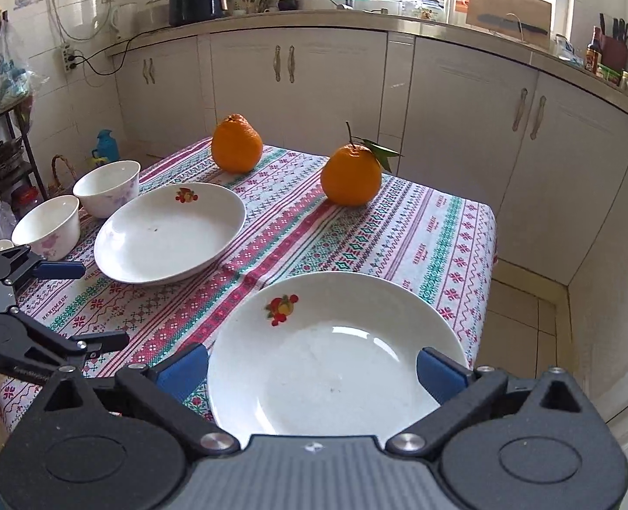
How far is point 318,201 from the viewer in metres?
0.442

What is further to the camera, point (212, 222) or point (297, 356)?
point (212, 222)

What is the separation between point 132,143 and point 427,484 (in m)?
2.159

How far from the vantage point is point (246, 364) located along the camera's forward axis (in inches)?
9.07

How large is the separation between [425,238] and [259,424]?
0.958ft

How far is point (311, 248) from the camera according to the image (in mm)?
364

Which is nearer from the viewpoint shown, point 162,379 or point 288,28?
point 162,379

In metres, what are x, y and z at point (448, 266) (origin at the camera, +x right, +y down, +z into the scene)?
(0.153, 0.012, 0.348)

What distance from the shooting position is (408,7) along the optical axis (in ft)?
3.343

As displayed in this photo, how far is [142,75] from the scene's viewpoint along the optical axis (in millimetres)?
1372

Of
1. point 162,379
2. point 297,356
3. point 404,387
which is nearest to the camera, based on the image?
point 162,379

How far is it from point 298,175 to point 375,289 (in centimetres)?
28.4

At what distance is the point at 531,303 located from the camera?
1.020 m

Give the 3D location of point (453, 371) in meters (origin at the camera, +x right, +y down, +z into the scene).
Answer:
(0.048, 0.040, 0.100)

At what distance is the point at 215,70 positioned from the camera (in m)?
1.186

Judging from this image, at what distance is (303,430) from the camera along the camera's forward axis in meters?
0.200

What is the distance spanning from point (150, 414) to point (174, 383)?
3.8 centimetres

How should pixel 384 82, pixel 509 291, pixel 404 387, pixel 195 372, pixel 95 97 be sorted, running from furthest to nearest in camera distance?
pixel 95 97
pixel 509 291
pixel 384 82
pixel 404 387
pixel 195 372

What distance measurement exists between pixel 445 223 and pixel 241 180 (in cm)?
30.8

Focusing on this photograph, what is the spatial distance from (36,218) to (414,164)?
1056mm

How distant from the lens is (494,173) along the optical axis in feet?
3.000

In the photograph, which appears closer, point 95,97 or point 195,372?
point 195,372

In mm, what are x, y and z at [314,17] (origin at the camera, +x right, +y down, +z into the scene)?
(0, -781, 854)
